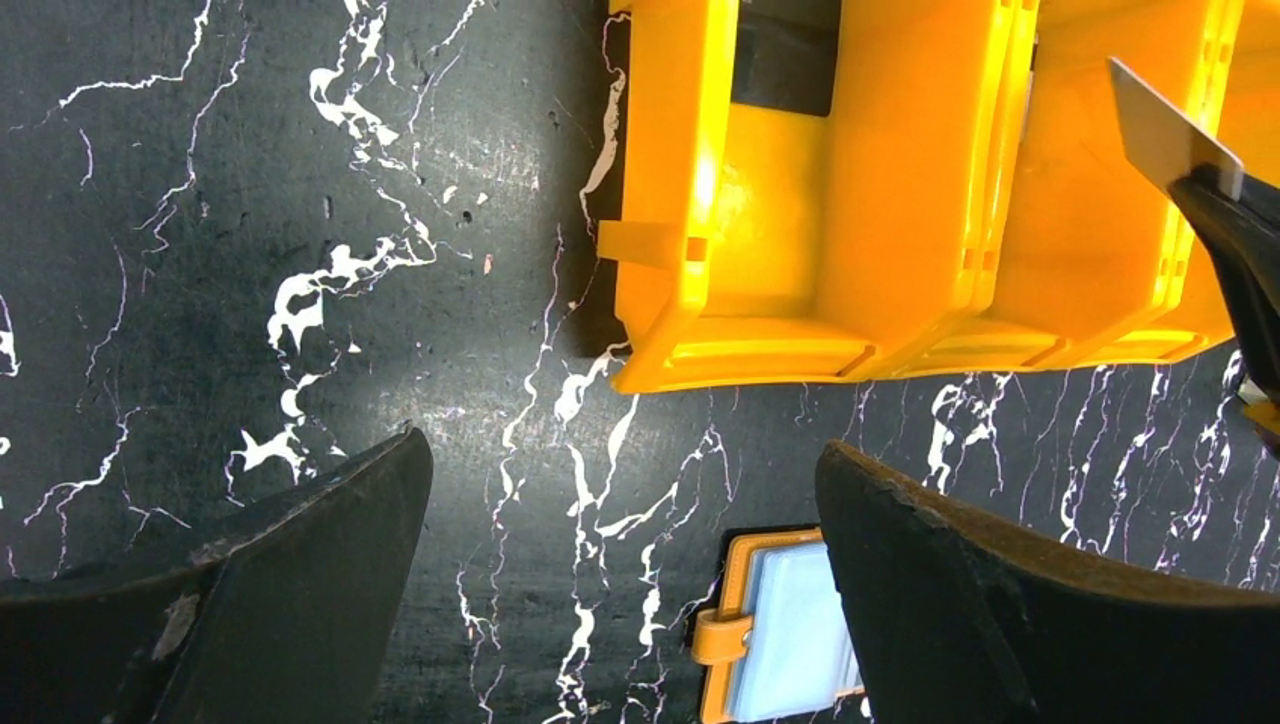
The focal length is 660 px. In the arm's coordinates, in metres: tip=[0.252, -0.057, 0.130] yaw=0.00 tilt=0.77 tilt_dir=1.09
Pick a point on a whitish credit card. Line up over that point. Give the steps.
Whitish credit card: at (1170, 144)
Going straight down, the gripper lands at: (498, 357)
Error right in the image ~ 0.202 m
Error up in the image ~ 0.077 m
Image right, in the arm's axes = (cos(yaw), sin(yaw)) = (cos(0.00), sin(0.00)) = (1.000, 0.000)
Image up, in the arm's axes = (-sin(yaw), cos(yaw)) = (0.000, 1.000)
Move = error right * image right + error up * image up = 0.202 * (1.000, 0.000) + 0.077 * (0.000, 1.000) = (0.202, 0.077) m
New position = tip + move = (0.252, -0.057) + (0.202, 0.077) = (0.454, 0.020) m
Distance to move = sqrt(0.202**2 + 0.077**2) = 0.216 m
Lined up to begin with (within 0.02 m)? 0.216 >= 0.02, so no
